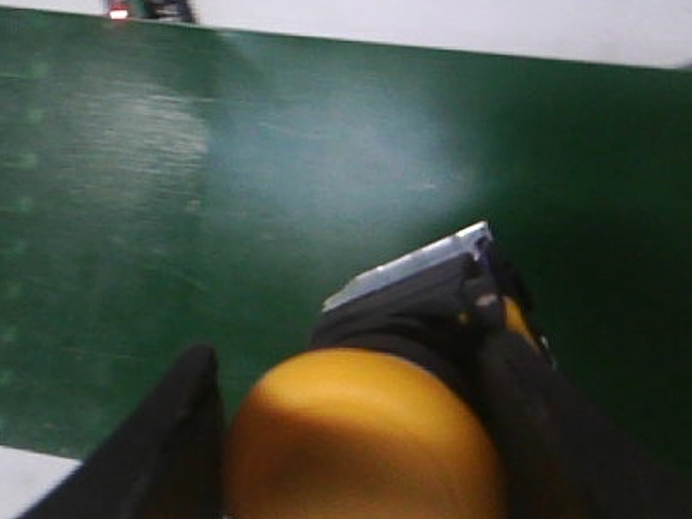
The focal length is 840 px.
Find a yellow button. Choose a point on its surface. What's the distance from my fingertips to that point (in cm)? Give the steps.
Where the fingertips would meet: at (360, 407), depth ≈ 11.7 cm
Yellow button: at (362, 471), depth ≈ 9.8 cm
Ahead = object depth - fingertip depth = 9.8 - 11.7 = -1.9 cm
Right of the fingertips ≈ 0.0 cm
Down from the fingertips ≈ 0.2 cm
Total distance = sqrt(ahead^2 + right^2 + down^2) = sqrt((-1.9)^2 + 0.0^2 + 0.2^2) = 1.9 cm
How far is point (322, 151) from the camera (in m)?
0.252
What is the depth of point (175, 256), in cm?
26.3
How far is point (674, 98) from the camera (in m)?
0.233
